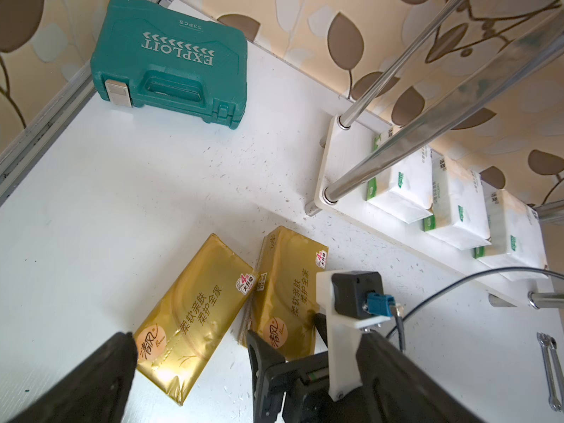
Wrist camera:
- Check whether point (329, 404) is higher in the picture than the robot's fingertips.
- No.
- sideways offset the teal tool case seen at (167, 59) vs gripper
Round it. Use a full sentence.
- The TCP must translate sideways to align with the teal tool case seen at (167, 59), by 13 cm to the left.
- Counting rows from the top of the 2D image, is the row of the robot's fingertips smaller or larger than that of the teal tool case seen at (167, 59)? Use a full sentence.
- The row number is larger for the robot's fingertips.
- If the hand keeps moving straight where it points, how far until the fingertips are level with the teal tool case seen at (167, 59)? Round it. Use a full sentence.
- Looking down the gripper's axis, the fingertips are behind the teal tool case seen at (167, 59) by 39 cm.
